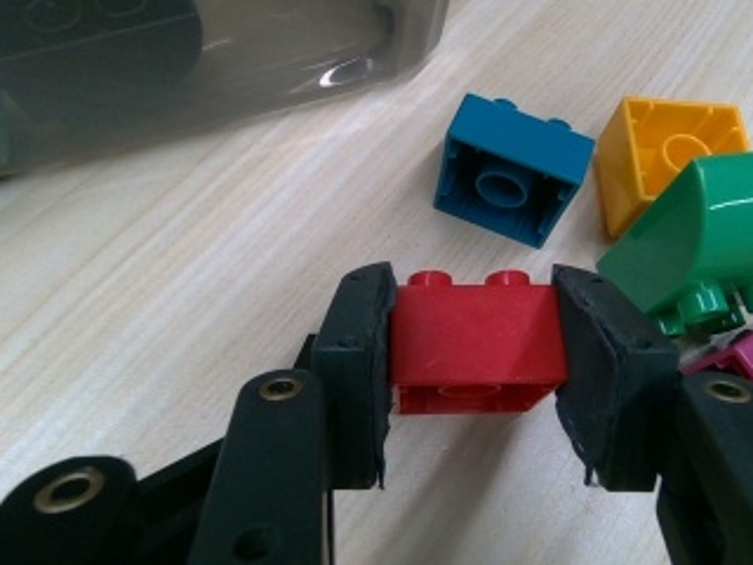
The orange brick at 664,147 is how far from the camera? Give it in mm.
Approximately 129 millimeters

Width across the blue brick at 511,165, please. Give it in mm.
Approximately 32 millimeters

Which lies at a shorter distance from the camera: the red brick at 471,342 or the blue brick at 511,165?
The red brick

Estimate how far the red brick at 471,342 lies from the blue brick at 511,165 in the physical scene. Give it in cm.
Approximately 5.2 centimeters

